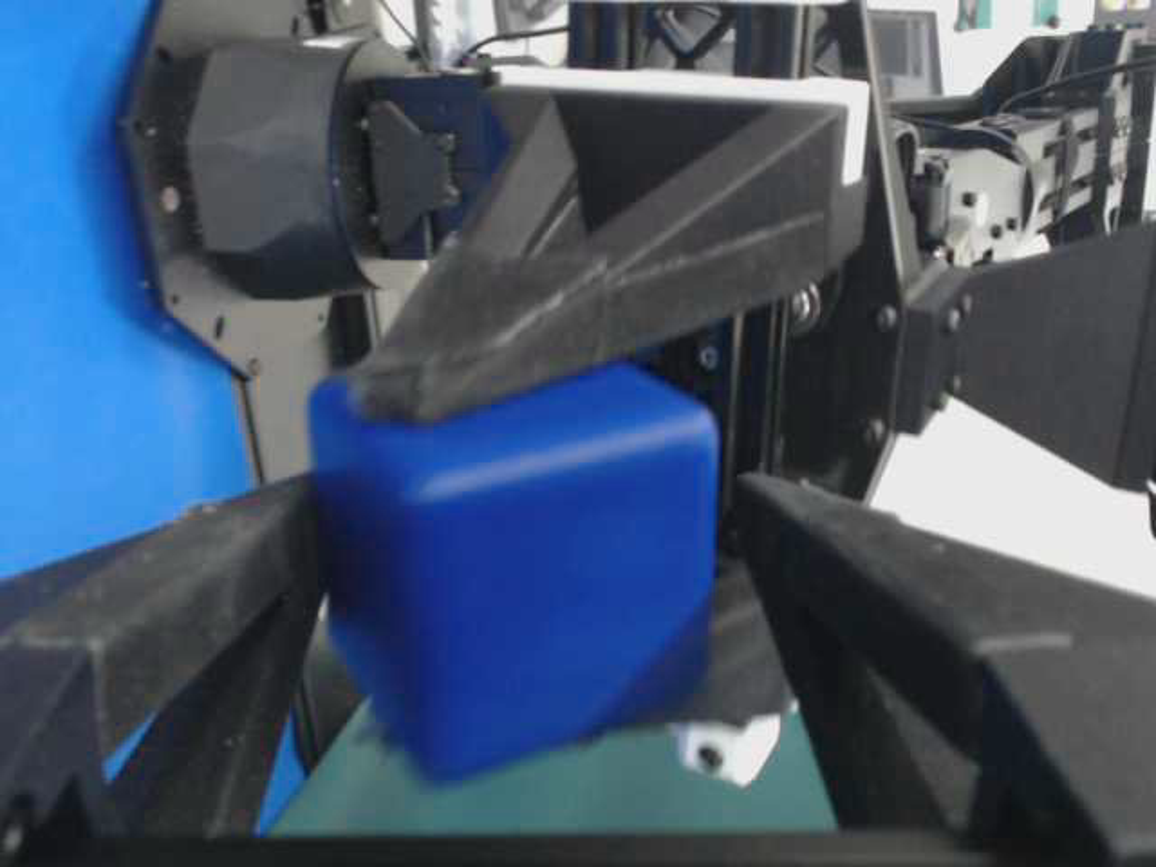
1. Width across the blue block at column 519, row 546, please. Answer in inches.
1.8 in wide.
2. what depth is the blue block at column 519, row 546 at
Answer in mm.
125 mm, roughly.
